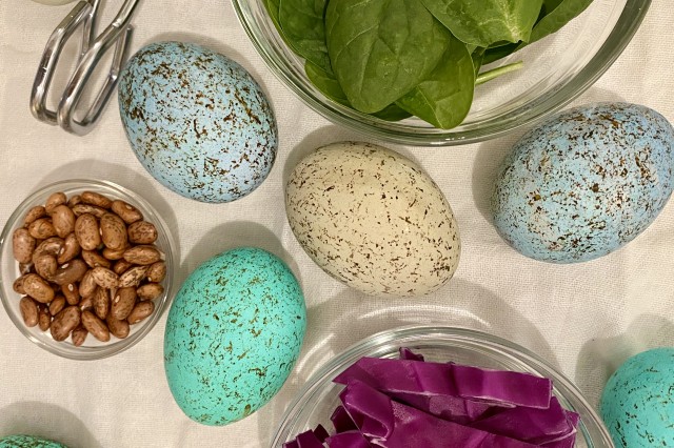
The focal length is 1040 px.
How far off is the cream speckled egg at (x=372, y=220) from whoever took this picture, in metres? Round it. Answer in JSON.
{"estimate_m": 0.31}
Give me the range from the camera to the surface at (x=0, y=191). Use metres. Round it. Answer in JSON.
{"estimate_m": 0.37}
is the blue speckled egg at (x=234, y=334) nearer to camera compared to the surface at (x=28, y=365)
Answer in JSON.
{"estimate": true}
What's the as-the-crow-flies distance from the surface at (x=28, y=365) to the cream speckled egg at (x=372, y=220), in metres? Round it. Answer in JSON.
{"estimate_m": 0.14}
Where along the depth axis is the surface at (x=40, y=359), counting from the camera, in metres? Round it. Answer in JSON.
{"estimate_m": 0.37}
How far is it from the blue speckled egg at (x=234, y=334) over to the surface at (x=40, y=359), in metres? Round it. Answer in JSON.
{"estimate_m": 0.09}
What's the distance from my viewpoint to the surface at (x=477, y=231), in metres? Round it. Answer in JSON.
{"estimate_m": 0.35}
